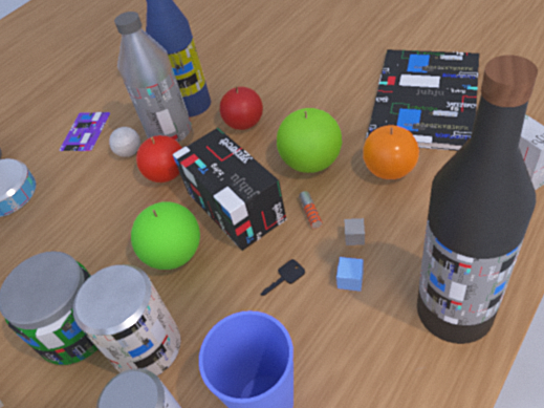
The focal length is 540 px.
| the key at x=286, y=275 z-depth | 60.7 centimeters |
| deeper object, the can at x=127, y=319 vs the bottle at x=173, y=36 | the bottle |
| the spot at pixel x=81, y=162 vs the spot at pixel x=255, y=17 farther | the spot at pixel x=255, y=17 |
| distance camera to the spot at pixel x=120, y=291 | 49.5 centimeters |
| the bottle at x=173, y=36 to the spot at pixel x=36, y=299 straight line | 37.9 centimeters |
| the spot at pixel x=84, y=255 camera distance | 67.0 centimeters |
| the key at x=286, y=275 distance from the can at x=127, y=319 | 19.6 centimeters |
